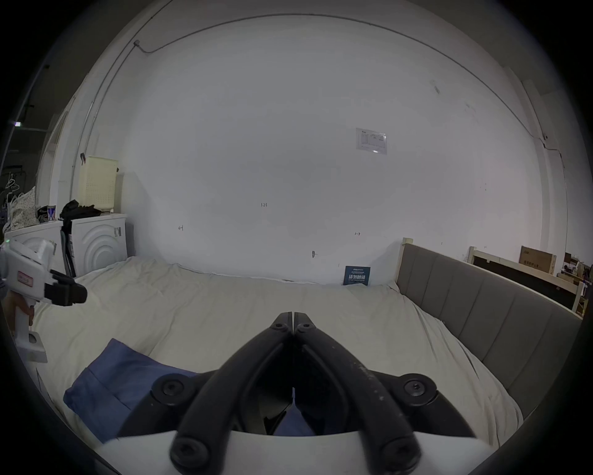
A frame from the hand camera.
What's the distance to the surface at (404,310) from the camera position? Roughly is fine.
69cm
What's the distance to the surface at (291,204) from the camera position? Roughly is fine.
108cm
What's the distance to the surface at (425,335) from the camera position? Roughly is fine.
48cm
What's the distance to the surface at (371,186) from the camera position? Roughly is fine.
105cm
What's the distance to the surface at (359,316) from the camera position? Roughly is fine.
69cm
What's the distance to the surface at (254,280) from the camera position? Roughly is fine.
103cm
